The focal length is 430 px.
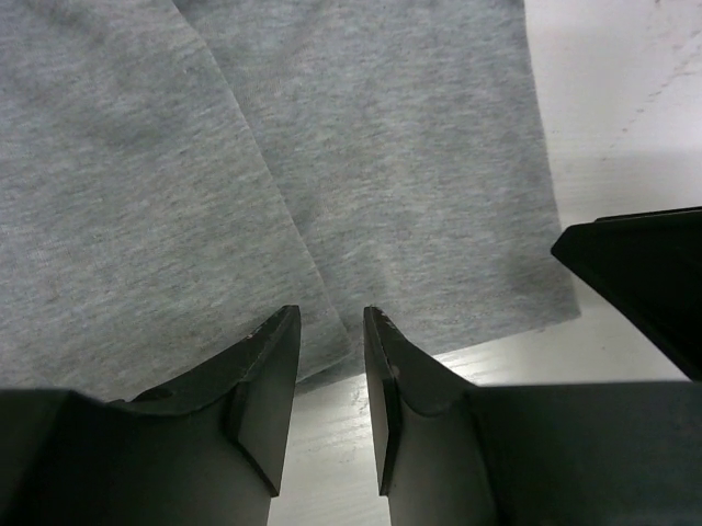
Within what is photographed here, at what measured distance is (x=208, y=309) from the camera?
153mm

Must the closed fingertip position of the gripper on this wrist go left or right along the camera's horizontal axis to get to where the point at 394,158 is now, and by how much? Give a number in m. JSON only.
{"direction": "right", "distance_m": 0.025}

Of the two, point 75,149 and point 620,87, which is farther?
point 620,87

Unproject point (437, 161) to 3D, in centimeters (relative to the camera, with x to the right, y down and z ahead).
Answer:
(3.8, -4.3, 17.1)

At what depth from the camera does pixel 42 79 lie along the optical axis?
135 mm

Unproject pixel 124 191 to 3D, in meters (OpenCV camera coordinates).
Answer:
(-0.075, -0.027, 0.145)

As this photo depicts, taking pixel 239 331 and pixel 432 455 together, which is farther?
pixel 239 331

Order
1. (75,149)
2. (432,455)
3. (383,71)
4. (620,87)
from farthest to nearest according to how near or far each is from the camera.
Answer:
1. (620,87)
2. (383,71)
3. (75,149)
4. (432,455)

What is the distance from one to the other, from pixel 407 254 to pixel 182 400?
4.53 inches

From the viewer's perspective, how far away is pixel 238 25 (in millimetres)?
154

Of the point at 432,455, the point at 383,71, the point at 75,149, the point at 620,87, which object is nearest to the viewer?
the point at 432,455

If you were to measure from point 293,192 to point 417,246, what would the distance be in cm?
5.3

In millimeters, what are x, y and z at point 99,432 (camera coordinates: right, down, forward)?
(-23, 15, 40)

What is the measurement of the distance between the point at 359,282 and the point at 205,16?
0.367ft

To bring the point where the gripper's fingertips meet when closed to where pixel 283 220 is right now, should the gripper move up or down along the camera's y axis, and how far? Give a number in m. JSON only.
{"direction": "up", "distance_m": 0.034}

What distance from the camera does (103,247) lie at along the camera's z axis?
144 millimetres

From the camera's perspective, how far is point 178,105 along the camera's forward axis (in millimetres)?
146

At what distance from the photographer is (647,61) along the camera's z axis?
189mm

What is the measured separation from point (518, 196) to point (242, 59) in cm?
12.1

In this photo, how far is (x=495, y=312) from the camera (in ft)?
0.584

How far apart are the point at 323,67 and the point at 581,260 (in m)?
0.116

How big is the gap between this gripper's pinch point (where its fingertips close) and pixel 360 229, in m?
0.038

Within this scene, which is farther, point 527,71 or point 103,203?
point 527,71

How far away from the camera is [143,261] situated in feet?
0.481

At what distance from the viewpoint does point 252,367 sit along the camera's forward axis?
9.2 centimetres

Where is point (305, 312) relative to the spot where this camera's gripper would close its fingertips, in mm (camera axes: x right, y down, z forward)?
(-9, 0, 10)

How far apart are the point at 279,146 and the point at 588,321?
152 millimetres
